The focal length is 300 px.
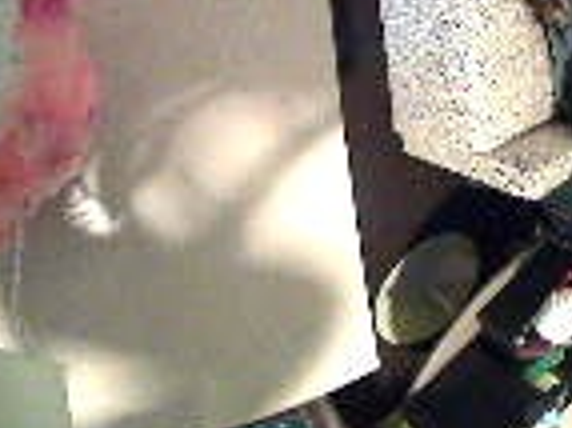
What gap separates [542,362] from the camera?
2.143 ft

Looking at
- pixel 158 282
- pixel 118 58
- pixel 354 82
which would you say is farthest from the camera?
pixel 354 82

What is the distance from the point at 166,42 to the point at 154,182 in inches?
2.34

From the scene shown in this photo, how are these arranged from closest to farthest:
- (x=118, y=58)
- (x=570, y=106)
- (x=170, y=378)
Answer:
(x=118, y=58)
(x=170, y=378)
(x=570, y=106)

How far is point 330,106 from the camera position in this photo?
13.8 cm

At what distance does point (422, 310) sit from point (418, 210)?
1.871 feet

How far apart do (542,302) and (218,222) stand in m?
0.880

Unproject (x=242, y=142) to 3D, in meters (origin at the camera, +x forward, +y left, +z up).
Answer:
(0.136, 0.021, 0.032)

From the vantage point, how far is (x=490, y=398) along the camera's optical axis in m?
0.619

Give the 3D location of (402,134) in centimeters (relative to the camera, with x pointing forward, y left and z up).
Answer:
(92.7, -38.4, 26.5)

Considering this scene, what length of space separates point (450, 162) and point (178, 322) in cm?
76.9

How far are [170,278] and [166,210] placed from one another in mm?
36

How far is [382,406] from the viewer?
163.0 centimetres

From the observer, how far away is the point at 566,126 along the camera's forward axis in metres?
0.544

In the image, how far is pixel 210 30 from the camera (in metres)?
0.113

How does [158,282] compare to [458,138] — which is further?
[458,138]

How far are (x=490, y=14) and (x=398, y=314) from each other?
4.209ft

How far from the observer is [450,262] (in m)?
1.313

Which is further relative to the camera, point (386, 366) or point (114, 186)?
point (386, 366)

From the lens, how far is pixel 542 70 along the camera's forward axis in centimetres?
53.0

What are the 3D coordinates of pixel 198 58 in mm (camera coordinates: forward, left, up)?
(117, 41, 63)

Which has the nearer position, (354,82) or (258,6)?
(258,6)

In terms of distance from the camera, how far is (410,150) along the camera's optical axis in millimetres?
920
